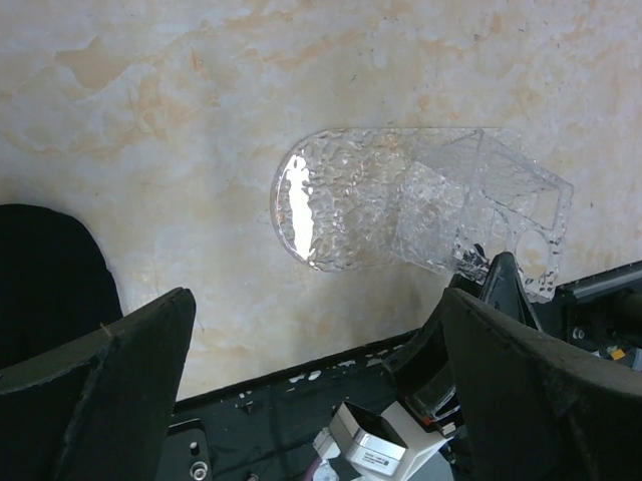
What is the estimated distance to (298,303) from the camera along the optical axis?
0.357m

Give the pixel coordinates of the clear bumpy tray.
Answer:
[415, 200]

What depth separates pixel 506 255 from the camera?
299 mm

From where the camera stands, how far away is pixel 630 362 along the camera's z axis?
0.551 metres

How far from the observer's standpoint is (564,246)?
48.9 cm

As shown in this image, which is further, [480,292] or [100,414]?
[480,292]

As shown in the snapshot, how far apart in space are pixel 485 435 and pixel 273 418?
281 millimetres

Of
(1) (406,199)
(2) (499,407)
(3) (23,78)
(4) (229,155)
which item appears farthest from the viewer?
(1) (406,199)

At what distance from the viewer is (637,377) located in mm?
75

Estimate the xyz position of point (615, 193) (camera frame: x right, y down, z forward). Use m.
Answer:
(0.353, -0.056, 0.518)

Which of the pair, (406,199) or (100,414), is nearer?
(100,414)

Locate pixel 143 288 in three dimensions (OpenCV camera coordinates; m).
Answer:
(-0.125, 0.034, 0.304)

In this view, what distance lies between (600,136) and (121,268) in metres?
0.514

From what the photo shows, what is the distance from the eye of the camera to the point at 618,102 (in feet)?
1.633

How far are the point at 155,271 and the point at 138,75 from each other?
133 millimetres

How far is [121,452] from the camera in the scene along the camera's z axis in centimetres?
9.3

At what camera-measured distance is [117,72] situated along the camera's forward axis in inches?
11.00

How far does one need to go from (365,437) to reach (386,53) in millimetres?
296
